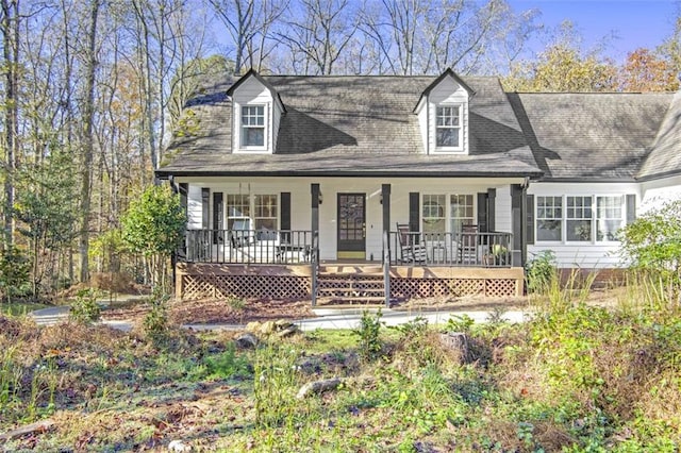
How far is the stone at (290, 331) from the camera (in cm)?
723.8
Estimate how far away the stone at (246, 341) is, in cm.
663.3
